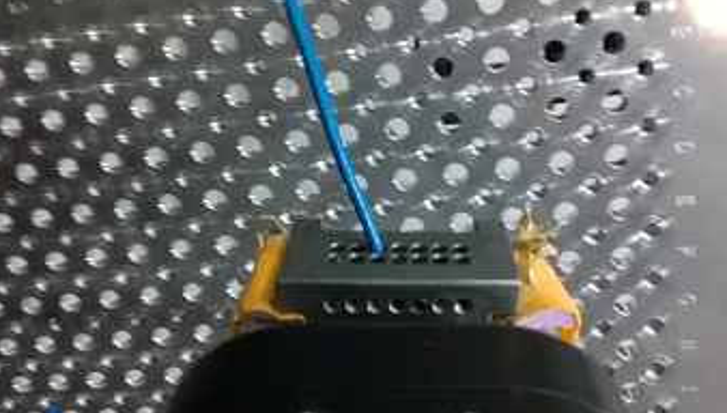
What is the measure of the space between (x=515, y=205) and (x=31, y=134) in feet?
0.654

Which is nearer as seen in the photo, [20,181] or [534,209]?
[534,209]

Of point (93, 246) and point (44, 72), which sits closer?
point (44, 72)

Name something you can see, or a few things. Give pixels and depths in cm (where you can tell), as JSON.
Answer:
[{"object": "connector", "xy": [392, 278]}, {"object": "perforated worktop", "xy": [104, 171], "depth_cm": 27.3}, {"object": "blue cable", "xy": [323, 95]}]

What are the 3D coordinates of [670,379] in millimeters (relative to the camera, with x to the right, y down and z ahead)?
(125, 71, 257)

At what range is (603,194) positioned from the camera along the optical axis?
239 mm

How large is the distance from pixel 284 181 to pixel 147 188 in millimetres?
59

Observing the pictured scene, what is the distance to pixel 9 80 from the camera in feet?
0.884

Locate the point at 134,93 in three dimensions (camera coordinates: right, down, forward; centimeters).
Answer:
(-9.0, -4.4, 26.1)

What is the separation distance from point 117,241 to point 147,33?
0.294ft

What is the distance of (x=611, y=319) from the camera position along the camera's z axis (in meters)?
0.253

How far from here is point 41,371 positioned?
1.023 feet

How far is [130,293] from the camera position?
290 millimetres

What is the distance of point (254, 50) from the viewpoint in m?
0.247

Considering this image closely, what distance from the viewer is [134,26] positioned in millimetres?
253

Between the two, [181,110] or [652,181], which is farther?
[181,110]

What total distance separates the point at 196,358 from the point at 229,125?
11.0cm

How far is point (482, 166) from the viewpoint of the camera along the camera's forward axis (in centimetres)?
24.4
